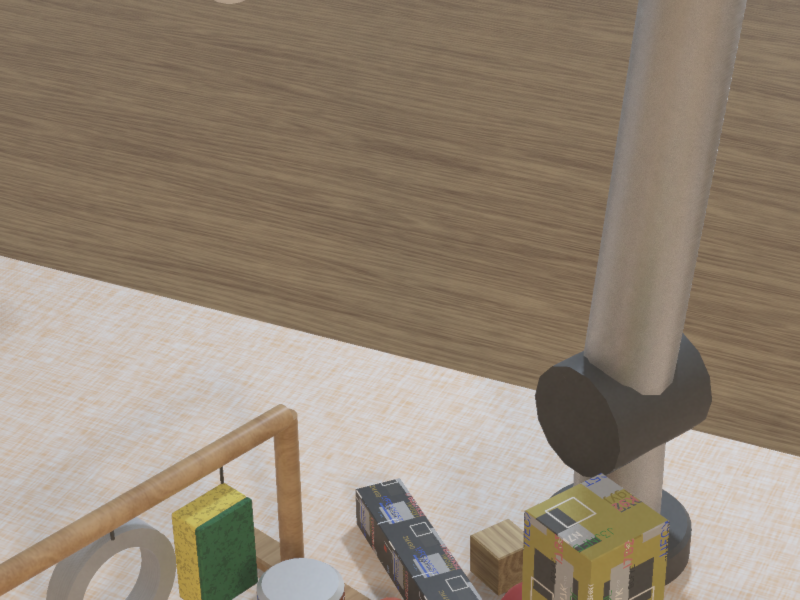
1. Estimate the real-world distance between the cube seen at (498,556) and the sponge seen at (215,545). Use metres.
0.25
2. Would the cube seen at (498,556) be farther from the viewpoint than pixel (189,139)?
nope
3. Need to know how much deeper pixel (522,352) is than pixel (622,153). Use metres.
1.85
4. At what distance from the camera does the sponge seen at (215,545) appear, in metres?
1.47
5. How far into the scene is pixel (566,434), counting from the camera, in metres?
1.54
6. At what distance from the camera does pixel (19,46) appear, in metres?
4.38
